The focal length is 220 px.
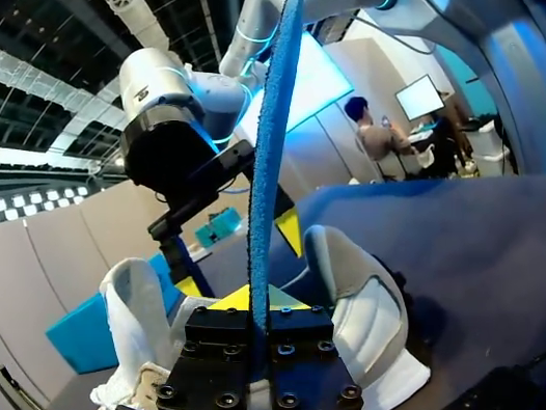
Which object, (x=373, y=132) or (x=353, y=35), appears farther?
(x=353, y=35)

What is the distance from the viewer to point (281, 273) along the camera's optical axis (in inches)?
15.20

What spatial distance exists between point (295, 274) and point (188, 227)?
2251mm

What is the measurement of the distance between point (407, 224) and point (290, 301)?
0.264 m

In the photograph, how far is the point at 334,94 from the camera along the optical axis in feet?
5.192

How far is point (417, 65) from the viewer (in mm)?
1866

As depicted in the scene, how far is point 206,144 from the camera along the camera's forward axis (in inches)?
6.79

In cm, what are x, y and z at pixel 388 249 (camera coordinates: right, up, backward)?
(15.3, -5.9, -25.8)

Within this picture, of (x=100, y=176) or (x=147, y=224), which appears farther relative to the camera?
(x=100, y=176)

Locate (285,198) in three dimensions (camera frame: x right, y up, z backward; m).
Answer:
(0.010, 0.005, -0.177)

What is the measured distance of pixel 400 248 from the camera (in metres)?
0.243

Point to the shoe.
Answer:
[371,306]

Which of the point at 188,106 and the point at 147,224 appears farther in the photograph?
the point at 147,224

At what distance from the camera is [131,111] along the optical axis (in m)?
0.200

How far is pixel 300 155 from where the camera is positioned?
2060 millimetres

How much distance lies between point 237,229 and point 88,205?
1841 millimetres

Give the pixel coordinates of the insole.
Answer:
(267, 145)

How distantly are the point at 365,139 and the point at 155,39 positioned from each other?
4.458 metres

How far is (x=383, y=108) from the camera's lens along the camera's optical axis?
6.741ft
